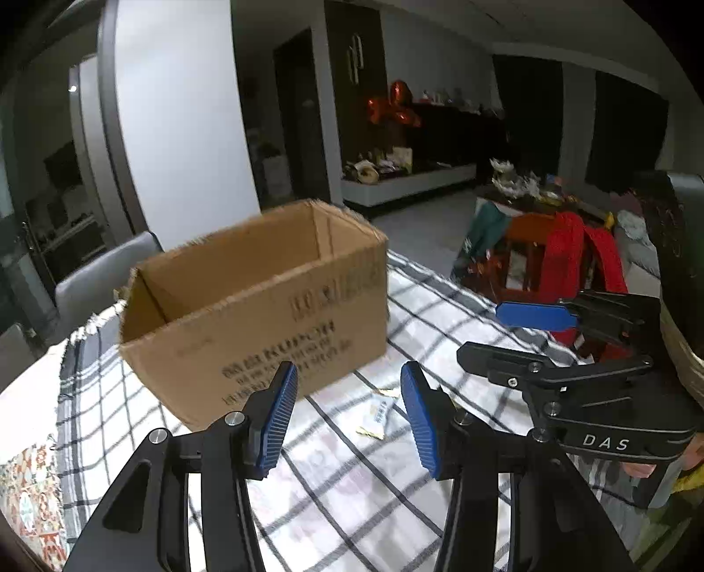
camera range to the point at (504, 248): 50.5 cm
depth reading for the point at (478, 322): 33.3 cm
Euclidean the point at (504, 248)–the point at (258, 238): 48.8 cm
closer to viewer the point at (321, 282) vs the point at (515, 103): The point at (321, 282)
depth at the point at (147, 243): 51.5 cm
real distance the point at (515, 103) to the point at (321, 282): 462.7 cm
the point at (456, 184) depth: 303.6 cm
